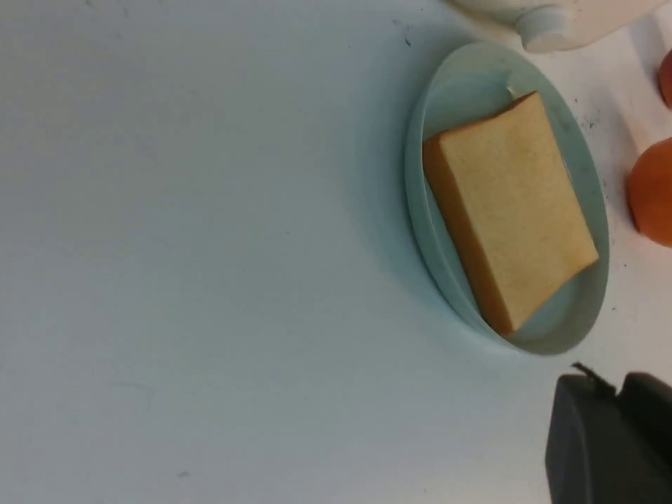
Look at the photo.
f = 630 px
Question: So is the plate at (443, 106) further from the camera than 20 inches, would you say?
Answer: no

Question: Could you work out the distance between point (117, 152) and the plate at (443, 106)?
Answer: approximately 7.3 inches

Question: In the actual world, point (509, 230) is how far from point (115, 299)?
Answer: approximately 8.3 inches

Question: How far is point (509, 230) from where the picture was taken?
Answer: approximately 13.3 inches

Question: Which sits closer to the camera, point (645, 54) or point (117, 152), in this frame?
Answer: point (117, 152)

